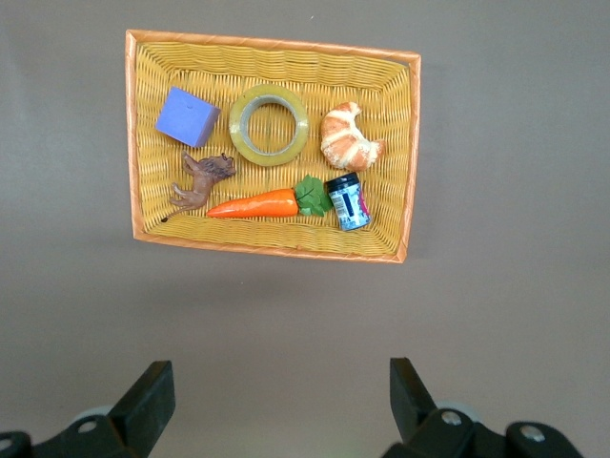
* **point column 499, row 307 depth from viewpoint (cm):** 60
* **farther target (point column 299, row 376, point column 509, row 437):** point column 299, row 376
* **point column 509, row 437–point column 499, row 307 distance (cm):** 57
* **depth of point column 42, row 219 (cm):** 59
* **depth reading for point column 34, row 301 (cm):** 61
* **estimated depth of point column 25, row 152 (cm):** 57
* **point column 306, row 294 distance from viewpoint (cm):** 60
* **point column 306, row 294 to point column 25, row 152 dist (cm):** 49
